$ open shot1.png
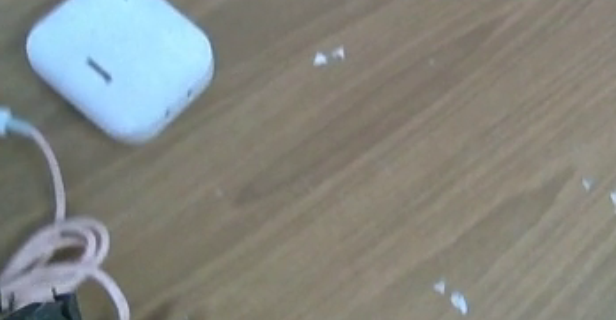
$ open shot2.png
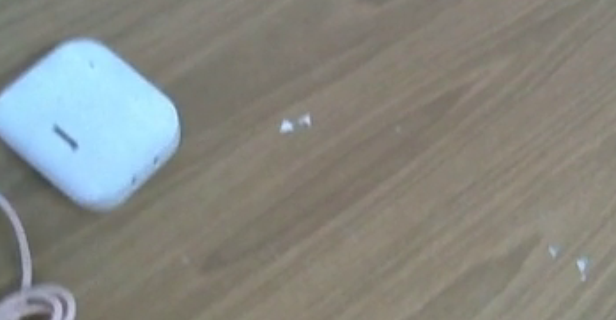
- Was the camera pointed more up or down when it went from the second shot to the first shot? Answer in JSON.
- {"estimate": "down"}
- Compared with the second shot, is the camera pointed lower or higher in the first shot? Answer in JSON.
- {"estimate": "lower"}
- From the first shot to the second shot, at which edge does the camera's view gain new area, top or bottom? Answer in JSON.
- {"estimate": "top"}
